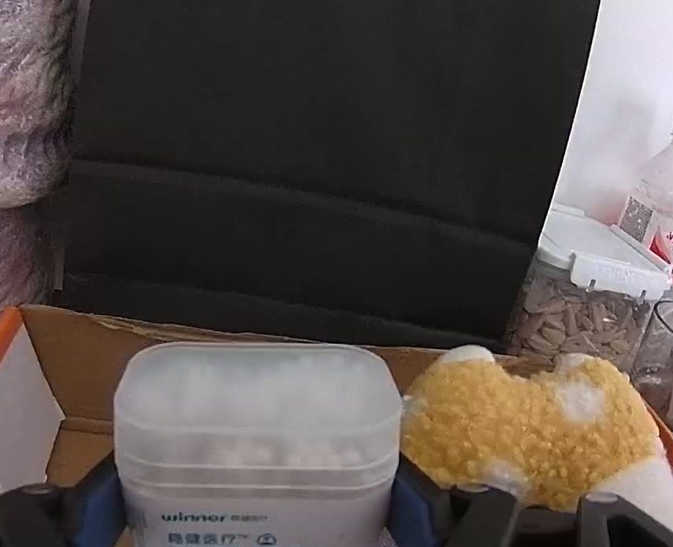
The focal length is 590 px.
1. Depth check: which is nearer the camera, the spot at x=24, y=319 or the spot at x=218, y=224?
spot at x=24, y=319
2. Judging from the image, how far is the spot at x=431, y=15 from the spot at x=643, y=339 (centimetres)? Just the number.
23.8
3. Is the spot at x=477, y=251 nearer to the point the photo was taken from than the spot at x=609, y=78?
Yes.
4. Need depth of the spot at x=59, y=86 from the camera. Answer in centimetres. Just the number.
29.6
